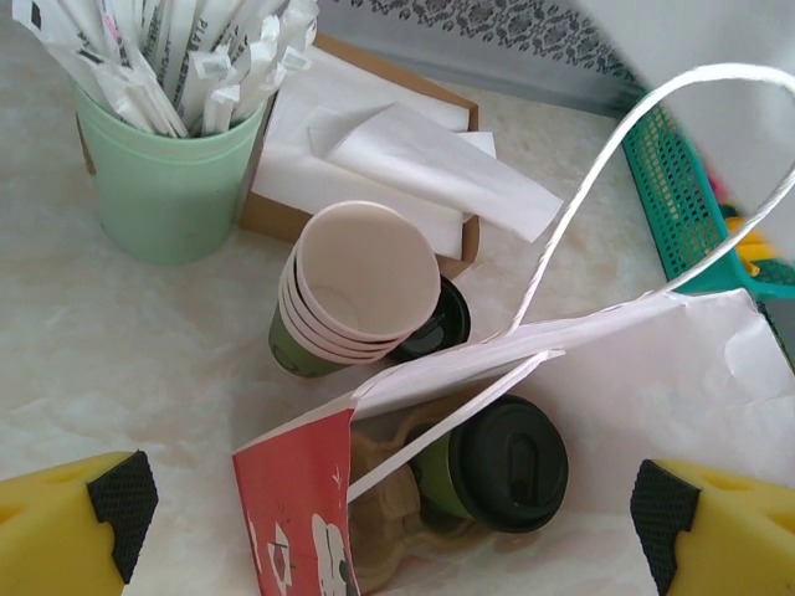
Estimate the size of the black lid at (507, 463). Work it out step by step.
True span ≈ 8.2 cm
Endpoints: (475, 416), (547, 521)
Apparent span = √((547 - 475)² + (521 - 416)²) = 127 px
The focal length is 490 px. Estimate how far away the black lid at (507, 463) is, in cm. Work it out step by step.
Distance = focal length · true span / apparent span = 490 · 8.2 / 127 = 31.6 cm
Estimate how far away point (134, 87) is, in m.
0.214
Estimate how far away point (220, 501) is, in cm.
34.6
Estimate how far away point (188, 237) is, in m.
0.359
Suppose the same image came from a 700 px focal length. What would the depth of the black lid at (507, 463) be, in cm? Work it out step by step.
Distance = focal length · true span / apparent span = 700 · 8.2 / 127 = 45.2 cm
